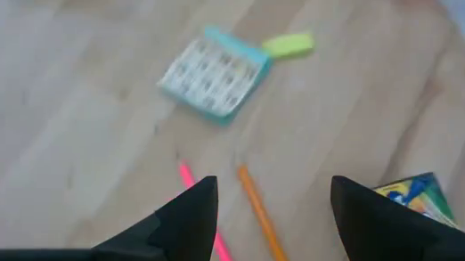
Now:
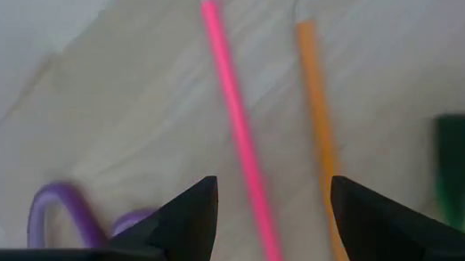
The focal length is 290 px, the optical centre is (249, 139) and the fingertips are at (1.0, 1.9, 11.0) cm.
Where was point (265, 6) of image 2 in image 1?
[215, 161]
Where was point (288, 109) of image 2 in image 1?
[243, 219]
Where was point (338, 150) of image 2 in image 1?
[280, 240]
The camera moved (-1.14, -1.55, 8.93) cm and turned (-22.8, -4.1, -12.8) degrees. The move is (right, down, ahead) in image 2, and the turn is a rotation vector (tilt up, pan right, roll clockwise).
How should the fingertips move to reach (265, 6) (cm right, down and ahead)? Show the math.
Same point in image 1: (215, 161)
Lens distortion: small
Without the rotation = (215, 161) rotated by (22.8, 4.1, 12.8) degrees = (244, 37)
Shift in y = 37 - 6 = 31 px
Pixels from centre = 37 - 139 = -102 px
Depth = (focal length · move down - pixels from centre · move ahead) / shift = (290 · (-1.55) - (-102) · 8.93) / 31 = (-449.5 - (-910.86)) / 31 = 461.36 / 31 = 14.9 cm
Right of the camera = (x - centre x) · depth / focal length = (265 - 249) · 14.9 / 290 = 0.8 cm
Down from the camera = (y - centre y) · depth / focal length = (6 - 139) · 14.9 / 290 = -6.8 cm
From the fingertips = (right, down, depth) - fingertips = (0.8, -6.8, 14.9) - (1.0, 1.9, 11.0) = (-0.2, -8.7, 3.9) cm
If I closed now, would that point be between the fingertips? no
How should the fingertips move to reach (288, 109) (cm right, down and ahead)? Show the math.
Same point in image 1: (243, 219)
Lens distortion: small
Without the rotation = (243, 219) rotated by (22.8, 4.1, 12.8) degrees = (259, 101)
Shift in x = 259 - 288 = -29 px
Pixels from centre = 259 - 249 = 10 px
Depth = (focal length · move right - pixels from centre · move ahead) / shift = (290 · (-1.14) - 10 · 8.93) / (-29) = (-330.6 - 89.3) / (-29) = -419.9 / (-29) = 14.5 cm
Right of the camera = (x - centre x) · depth / focal length = (288 - 249) · 14.5 / 290 = 1.9 cm
Down from the camera = (y - centre y) · depth / focal length = (109 - 139) · 14.5 / 290 = -1.5 cm
From the fingertips = (right, down, depth) - fingertips = (1.9, -1.5, 14.5) - (1.0, 1.9, 11.0) = (0.9, -3.4, 3.5) cm
If I closed now, would that point be between the fingertips? no
